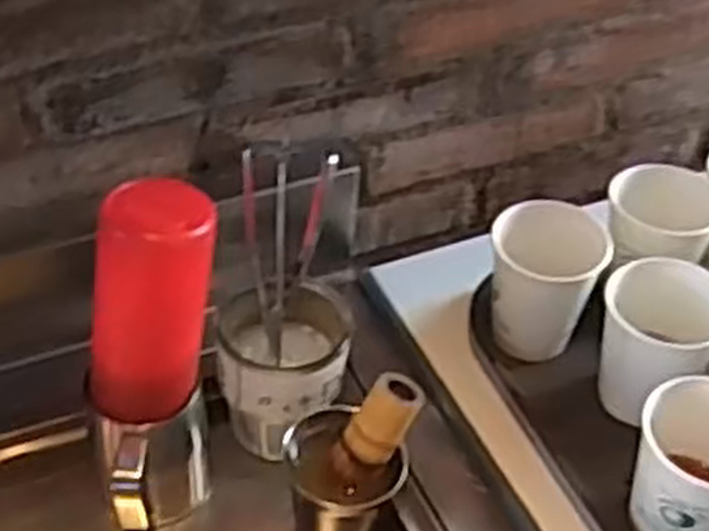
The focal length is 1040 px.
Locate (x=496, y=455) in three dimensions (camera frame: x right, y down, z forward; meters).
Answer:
(0.092, 0.124, 0.690)

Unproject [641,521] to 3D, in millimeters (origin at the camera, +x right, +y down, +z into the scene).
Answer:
(169, 152, 638)

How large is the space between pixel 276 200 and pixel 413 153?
0.206m

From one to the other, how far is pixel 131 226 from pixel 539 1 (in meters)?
0.389

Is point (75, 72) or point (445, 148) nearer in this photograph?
point (75, 72)

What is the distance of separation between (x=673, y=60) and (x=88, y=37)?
49.7cm

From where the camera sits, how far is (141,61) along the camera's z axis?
0.673 metres

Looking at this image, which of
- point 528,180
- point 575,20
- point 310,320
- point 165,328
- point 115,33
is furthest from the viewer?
point 528,180

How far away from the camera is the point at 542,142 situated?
34.98 inches

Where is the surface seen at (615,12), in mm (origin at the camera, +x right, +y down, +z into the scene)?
(200, -196, 827)

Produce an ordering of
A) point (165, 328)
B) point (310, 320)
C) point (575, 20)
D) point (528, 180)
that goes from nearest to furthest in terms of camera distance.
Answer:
point (165, 328)
point (310, 320)
point (575, 20)
point (528, 180)

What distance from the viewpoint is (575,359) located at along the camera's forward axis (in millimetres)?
730

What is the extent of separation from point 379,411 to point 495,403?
126 millimetres

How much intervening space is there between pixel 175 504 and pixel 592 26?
480 millimetres

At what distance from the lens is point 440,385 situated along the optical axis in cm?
72.7

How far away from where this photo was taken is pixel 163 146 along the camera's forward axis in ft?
2.370

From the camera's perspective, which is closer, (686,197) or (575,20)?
(686,197)

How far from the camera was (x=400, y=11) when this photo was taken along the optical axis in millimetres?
740

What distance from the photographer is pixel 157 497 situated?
0.682 metres

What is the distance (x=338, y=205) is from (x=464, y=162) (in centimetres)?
14.9

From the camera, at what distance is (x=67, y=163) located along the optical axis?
0.697 m

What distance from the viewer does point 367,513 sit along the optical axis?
65.0 centimetres
